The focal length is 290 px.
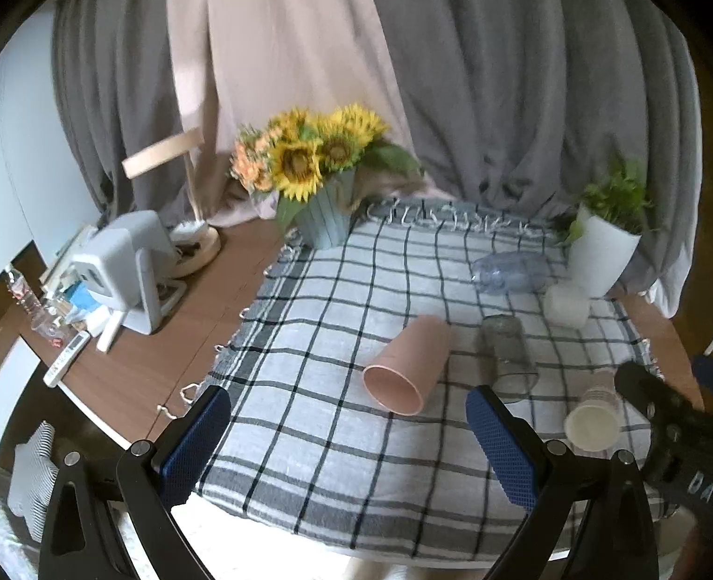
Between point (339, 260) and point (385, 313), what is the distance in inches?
6.34

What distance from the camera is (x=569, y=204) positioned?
1.722 ft

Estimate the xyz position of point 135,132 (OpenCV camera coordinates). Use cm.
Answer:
(-58.2, -43.5, 50.7)

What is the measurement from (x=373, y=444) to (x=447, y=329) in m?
0.159

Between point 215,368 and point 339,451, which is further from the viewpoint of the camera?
point 215,368

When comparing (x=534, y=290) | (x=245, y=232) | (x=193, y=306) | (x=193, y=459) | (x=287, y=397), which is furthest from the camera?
(x=245, y=232)

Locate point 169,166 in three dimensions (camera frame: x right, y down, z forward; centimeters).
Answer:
(-54.8, -37.8, 66.2)

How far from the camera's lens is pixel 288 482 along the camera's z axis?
0.242 metres

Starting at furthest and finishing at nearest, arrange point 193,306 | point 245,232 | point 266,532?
point 245,232 > point 193,306 > point 266,532

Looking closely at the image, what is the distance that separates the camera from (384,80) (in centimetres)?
47.8

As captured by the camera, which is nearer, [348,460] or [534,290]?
[348,460]

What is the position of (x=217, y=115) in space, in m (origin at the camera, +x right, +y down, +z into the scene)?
(-0.343, -0.447, 0.563)

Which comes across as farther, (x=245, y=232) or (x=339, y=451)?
(x=245, y=232)

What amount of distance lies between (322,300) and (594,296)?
0.521m

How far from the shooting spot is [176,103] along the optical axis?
532 millimetres

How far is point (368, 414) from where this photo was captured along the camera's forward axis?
30.2 centimetres

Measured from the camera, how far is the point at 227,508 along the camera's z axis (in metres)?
0.218

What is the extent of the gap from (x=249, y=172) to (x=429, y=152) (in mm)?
403

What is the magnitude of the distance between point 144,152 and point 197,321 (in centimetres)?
32.6

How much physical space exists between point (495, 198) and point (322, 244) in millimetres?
392

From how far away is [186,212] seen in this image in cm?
70.2

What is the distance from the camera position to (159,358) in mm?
377

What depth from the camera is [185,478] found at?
6.1cm
